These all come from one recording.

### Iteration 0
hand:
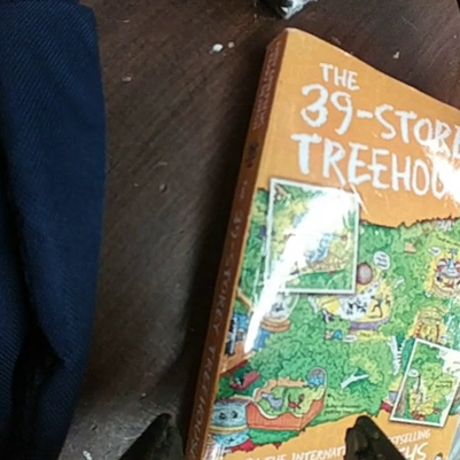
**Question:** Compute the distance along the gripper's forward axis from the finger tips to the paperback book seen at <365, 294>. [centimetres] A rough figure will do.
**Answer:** 6 centimeters forward.

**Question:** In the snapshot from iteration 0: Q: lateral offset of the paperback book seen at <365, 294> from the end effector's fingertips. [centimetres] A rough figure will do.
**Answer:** 4 centimeters to the right, roughly.


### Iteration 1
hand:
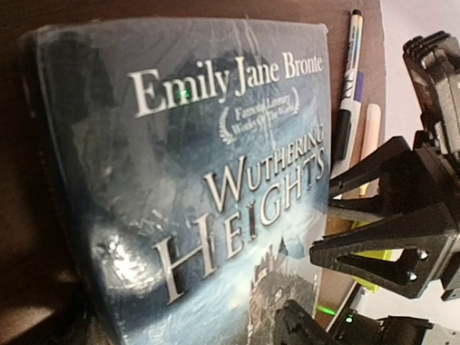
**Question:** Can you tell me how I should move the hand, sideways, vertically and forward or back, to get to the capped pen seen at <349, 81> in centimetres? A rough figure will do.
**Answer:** Should be 13 centimeters to the right, 5 centimeters up and 16 centimeters forward.


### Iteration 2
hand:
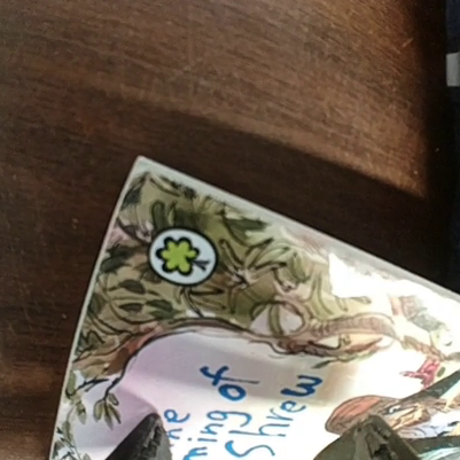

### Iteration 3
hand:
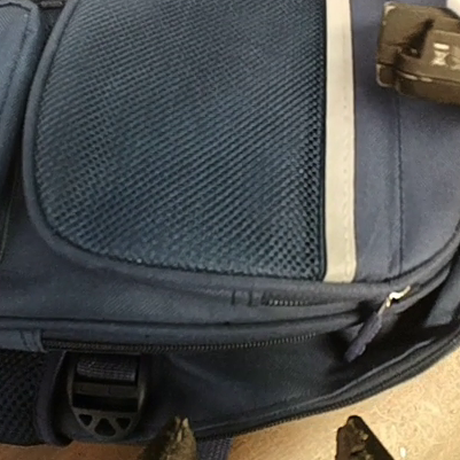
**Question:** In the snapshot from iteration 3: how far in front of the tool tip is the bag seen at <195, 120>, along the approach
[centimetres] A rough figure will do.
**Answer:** Approximately 5 centimeters.

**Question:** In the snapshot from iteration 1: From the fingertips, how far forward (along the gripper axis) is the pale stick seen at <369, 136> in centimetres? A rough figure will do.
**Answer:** That'd be 21 centimeters.

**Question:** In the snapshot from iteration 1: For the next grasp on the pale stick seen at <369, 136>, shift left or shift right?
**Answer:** Right, judging by the image.

